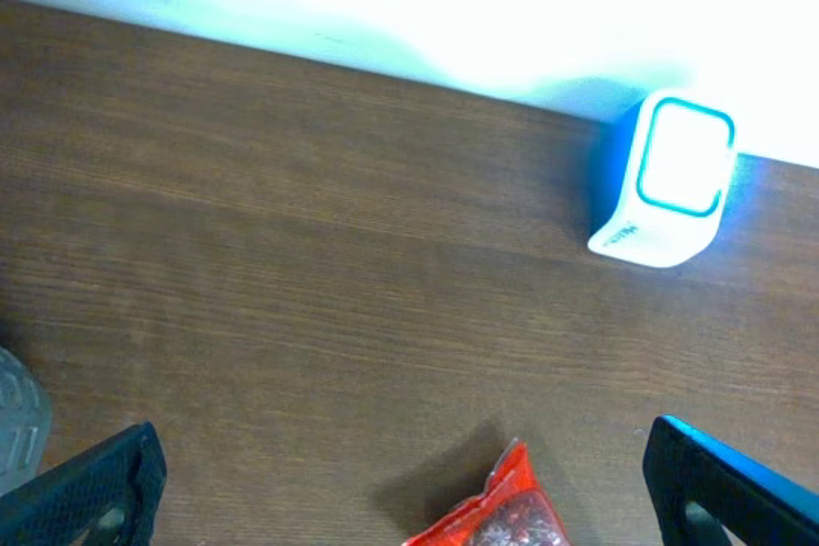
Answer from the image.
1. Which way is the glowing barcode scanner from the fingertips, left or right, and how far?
Close to 20.5 cm to the right.
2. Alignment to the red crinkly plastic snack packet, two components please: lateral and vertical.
Shift 6.3 cm to the right and 22.0 cm down.
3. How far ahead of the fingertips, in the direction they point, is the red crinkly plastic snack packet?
Something like 15.4 cm.
